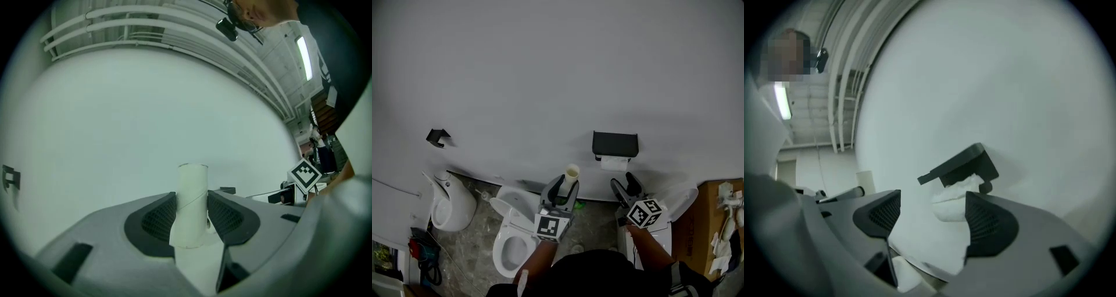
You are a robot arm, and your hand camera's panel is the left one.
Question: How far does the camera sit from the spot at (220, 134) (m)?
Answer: 0.499 m

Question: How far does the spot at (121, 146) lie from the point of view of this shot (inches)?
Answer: 10.9 in

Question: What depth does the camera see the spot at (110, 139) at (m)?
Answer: 0.267 m

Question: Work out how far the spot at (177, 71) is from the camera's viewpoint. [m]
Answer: 0.621 m

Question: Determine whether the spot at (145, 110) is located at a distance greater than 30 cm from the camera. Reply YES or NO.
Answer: YES

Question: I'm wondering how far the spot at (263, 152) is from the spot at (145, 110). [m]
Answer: 0.963 m

